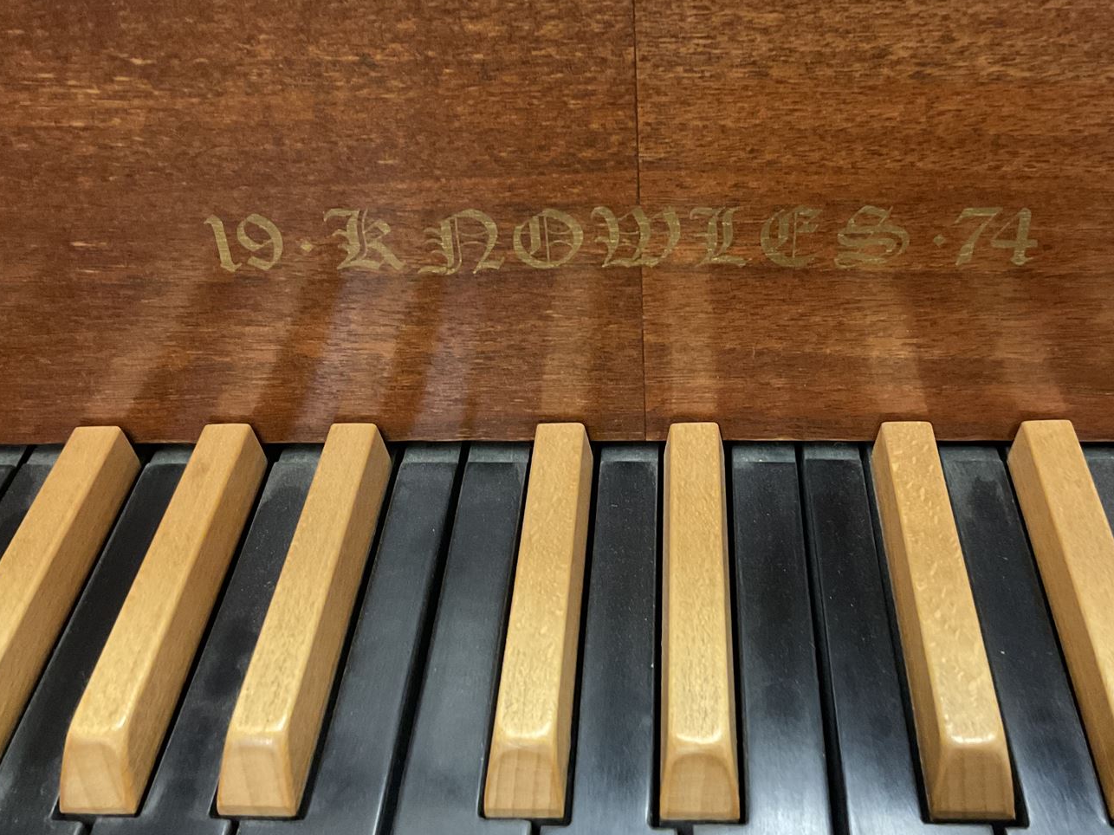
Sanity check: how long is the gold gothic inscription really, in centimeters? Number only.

16.1

